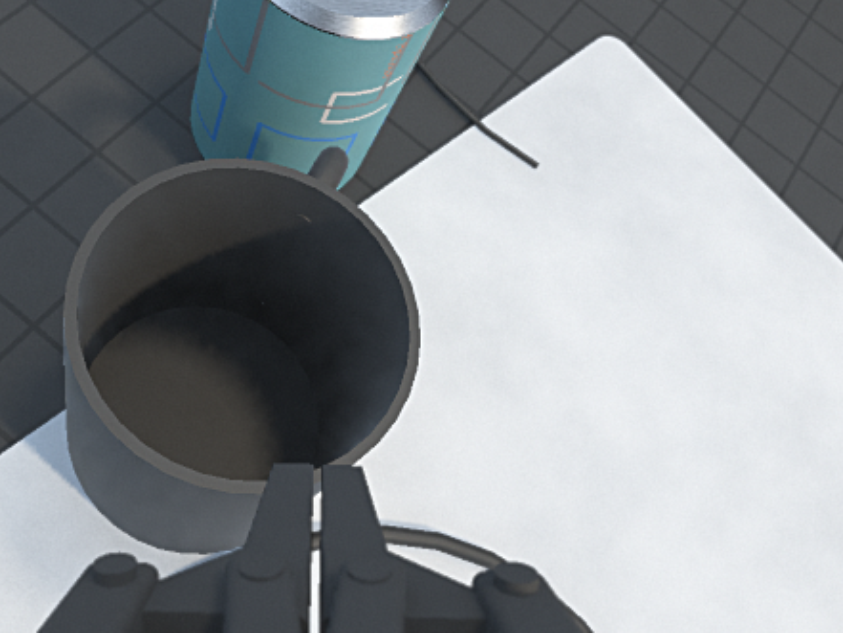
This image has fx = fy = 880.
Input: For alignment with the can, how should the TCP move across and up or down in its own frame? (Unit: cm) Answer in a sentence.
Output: Go 0.3 centimetres left and 7.9 centimetres up.
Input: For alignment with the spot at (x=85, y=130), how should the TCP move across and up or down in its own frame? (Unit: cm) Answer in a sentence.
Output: Go 9.4 centimetres left and 5.3 centimetres up.
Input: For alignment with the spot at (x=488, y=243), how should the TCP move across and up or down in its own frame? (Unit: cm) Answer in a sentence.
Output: Go 7.0 centimetres right and 0.6 centimetres up.
